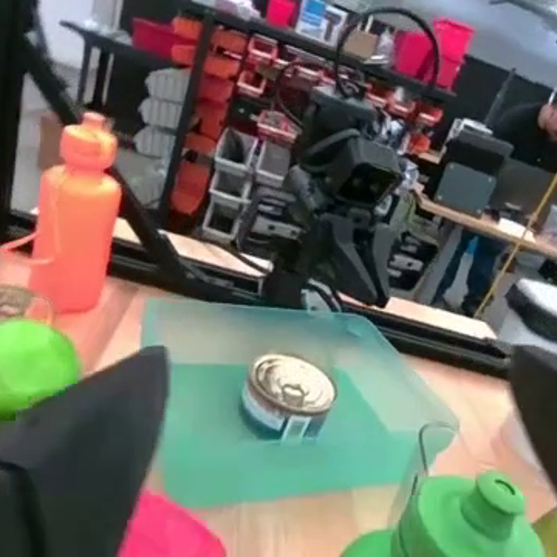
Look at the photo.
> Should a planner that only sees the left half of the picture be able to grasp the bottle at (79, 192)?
Yes.
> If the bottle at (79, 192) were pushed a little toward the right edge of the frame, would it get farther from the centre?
No.
